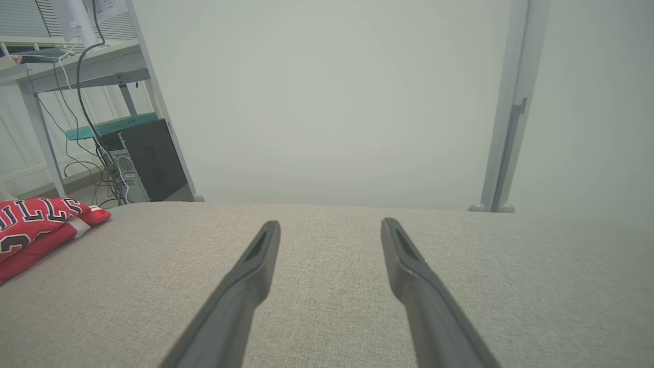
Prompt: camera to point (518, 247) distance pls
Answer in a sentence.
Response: The camera is 31.1 cm from point (518, 247).

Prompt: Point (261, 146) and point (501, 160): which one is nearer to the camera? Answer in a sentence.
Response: Point (501, 160) is closer.

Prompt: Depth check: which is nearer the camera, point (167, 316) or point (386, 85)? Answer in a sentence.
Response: I'd say point (167, 316).

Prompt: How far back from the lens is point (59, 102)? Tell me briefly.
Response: 200.1 cm, roughly.

